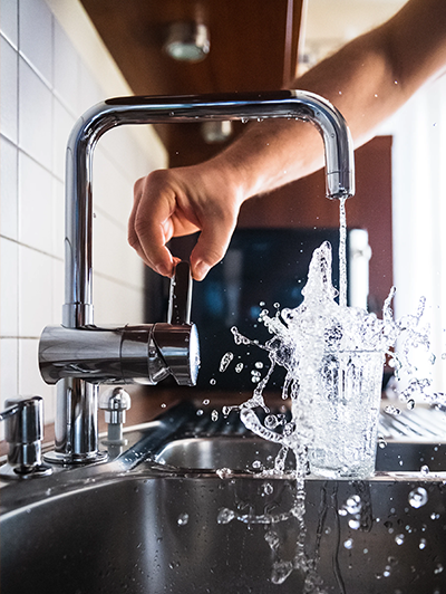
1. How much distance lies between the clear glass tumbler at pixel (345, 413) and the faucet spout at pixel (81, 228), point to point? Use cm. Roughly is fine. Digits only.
26
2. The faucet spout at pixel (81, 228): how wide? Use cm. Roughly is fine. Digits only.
19
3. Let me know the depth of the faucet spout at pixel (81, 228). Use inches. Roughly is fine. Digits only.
29
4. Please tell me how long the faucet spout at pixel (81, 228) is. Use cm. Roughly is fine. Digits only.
33
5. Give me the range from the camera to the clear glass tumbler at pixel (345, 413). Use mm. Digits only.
743
